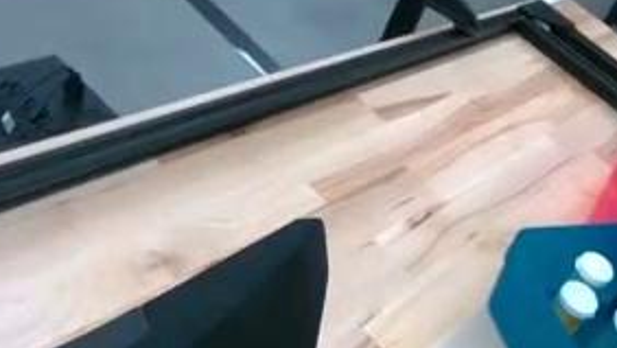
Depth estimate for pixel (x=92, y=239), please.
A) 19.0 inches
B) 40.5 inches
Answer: A
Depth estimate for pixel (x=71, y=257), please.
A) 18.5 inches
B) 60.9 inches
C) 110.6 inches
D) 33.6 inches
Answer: A
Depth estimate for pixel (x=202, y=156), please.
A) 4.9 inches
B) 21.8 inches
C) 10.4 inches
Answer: B
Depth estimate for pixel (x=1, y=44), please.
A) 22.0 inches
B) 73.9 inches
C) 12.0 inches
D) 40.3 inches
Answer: B
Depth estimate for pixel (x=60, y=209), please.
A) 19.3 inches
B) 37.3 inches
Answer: A
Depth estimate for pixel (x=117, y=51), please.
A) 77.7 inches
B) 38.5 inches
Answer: A
